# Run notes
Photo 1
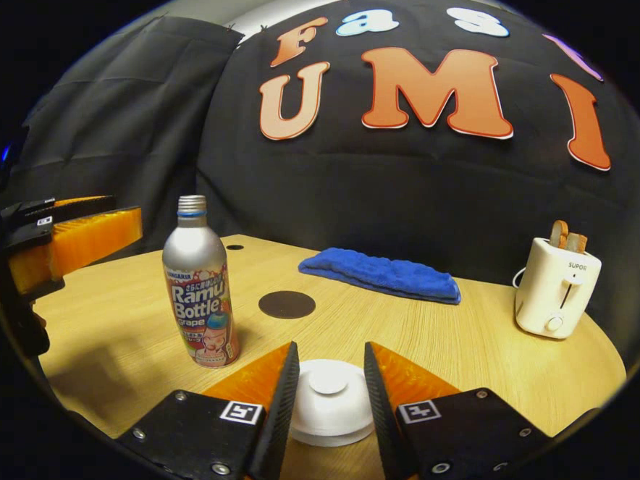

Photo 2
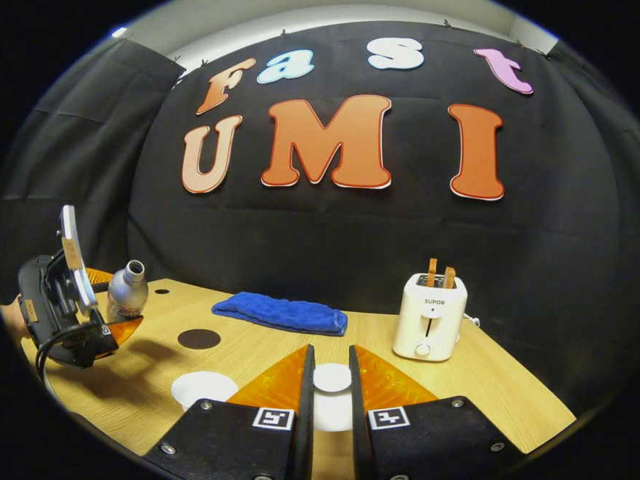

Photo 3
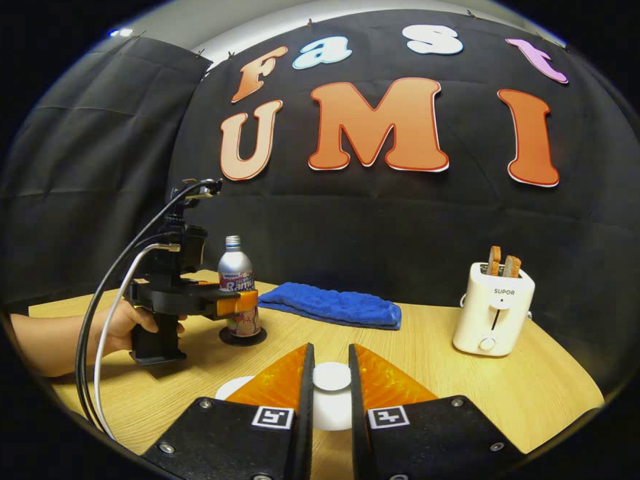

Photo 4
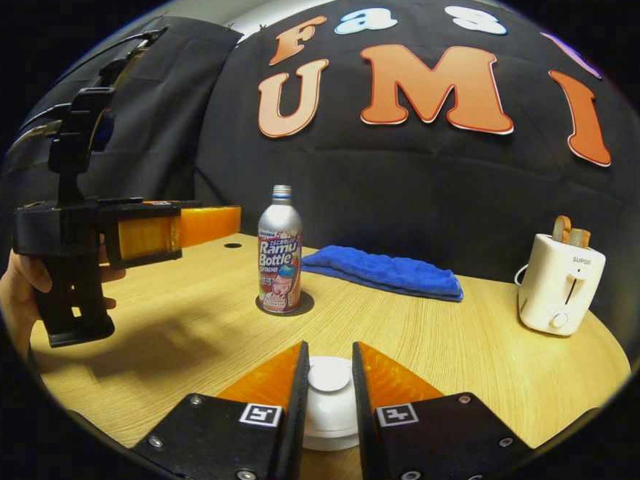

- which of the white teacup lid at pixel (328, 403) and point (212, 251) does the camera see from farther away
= point (212, 251)
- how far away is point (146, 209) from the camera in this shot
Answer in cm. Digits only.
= 12.9
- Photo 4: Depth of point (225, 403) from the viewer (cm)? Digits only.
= 6.5
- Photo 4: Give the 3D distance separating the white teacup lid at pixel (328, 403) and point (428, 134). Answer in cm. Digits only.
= 54.6
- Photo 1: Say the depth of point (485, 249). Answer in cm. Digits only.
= 42.6
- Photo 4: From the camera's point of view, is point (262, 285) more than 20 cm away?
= yes
